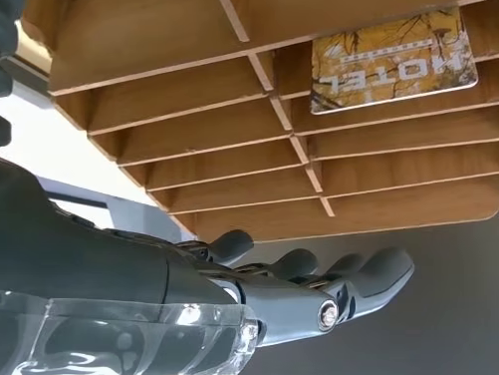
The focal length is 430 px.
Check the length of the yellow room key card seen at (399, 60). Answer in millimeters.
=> around 52 millimetres
